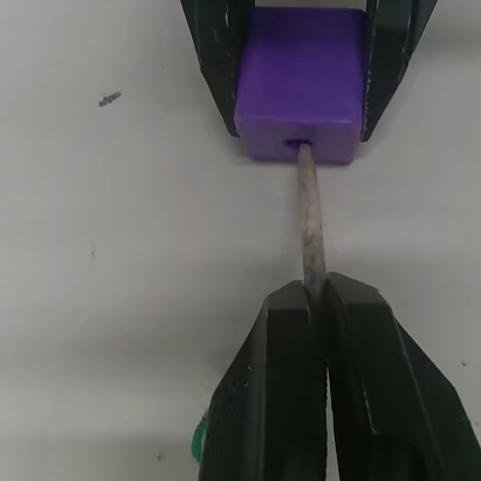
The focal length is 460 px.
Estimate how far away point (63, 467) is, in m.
0.119
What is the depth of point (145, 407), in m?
0.119
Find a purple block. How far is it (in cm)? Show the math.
Location: (302, 61)
Edge pixels: (296, 159), (304, 9)
Apparent span = √((304 - 296)² + (159 - 9)²) = 150 px
Physical span ≈ 3.6 cm
Depth = focal length · physical span / apparent span = 460 · 3.6 / 150 = 11.0 cm
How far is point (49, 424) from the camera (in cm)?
12.2
